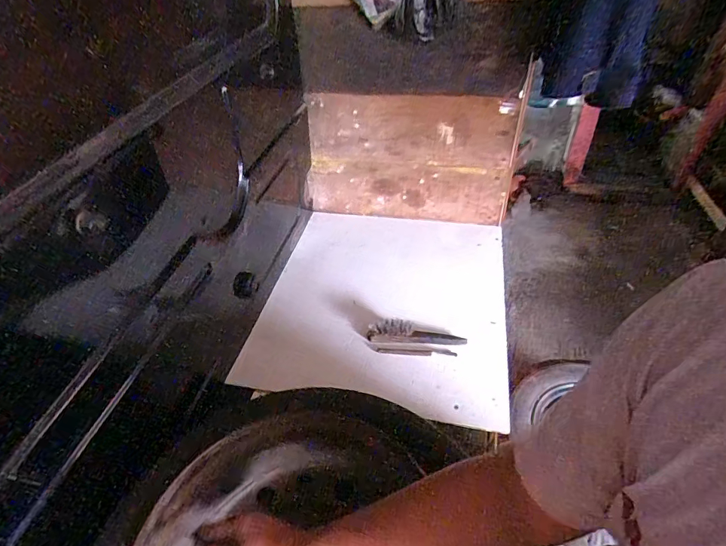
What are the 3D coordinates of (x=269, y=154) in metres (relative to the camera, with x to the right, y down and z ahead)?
(-0.264, -0.328, 1.175)

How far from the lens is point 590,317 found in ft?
5.828

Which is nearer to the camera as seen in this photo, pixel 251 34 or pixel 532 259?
pixel 251 34

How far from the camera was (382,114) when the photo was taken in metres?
1.057

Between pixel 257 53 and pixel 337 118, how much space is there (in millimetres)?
237

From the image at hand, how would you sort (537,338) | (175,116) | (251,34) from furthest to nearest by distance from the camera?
(537,338)
(251,34)
(175,116)

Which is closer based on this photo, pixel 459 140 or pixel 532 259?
pixel 459 140

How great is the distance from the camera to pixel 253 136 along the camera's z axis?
1131 mm

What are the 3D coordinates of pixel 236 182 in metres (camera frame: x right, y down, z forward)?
(-0.254, -0.178, 0.833)

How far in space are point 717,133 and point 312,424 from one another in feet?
6.182

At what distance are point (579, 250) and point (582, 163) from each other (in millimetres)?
522

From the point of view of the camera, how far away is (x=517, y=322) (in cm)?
177.8

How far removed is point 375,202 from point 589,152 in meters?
1.598

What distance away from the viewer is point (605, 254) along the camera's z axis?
2082 mm

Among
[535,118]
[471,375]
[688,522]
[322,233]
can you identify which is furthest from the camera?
[535,118]

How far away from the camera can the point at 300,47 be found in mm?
1013

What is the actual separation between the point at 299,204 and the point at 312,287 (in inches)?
12.80

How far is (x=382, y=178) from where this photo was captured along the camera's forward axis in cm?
117.9

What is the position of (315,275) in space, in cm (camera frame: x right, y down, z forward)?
(-12.4, 0.8, 107.5)

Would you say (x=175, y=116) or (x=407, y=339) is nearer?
(x=175, y=116)

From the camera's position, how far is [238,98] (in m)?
1.074

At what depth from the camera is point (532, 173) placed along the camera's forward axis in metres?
2.309

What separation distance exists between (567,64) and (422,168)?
1.249 ft
